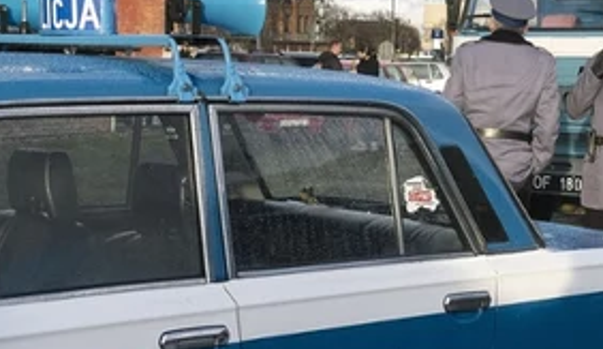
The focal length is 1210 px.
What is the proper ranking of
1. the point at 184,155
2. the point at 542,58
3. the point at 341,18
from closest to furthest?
the point at 184,155 < the point at 542,58 < the point at 341,18

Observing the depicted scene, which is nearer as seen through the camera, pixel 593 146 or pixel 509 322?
pixel 509 322

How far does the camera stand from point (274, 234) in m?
3.46

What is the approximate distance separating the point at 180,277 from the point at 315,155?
66 cm

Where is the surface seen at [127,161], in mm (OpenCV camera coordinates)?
(-472, -35, 3311)

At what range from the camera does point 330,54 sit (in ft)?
56.9

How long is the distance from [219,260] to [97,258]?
1.09 ft

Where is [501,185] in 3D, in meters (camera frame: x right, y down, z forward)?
(0.65, 0.03, 3.95)

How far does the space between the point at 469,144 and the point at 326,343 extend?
88 cm

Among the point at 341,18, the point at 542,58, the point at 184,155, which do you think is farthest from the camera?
the point at 341,18

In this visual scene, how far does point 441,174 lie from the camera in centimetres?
378

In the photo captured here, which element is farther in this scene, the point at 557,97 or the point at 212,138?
the point at 557,97

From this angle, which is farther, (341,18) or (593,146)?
(341,18)

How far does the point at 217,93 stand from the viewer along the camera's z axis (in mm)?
3381

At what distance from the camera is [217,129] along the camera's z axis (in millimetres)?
3361

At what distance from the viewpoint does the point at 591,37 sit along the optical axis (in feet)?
29.3

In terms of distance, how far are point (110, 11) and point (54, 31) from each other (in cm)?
18

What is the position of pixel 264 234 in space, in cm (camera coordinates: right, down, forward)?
(-10, 17, 343)

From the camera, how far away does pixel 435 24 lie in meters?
42.4

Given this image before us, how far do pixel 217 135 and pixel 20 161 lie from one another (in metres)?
0.56

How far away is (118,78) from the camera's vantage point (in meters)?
3.27

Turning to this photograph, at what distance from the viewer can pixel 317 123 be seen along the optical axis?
11.9ft

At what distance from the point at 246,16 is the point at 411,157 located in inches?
27.2
